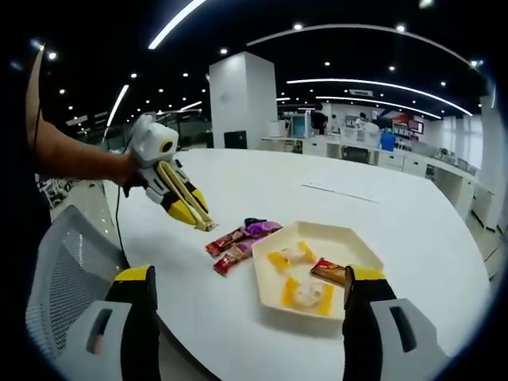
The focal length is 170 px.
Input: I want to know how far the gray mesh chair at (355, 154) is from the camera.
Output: 274.0 cm
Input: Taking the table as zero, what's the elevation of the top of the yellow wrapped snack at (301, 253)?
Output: 2.3 cm
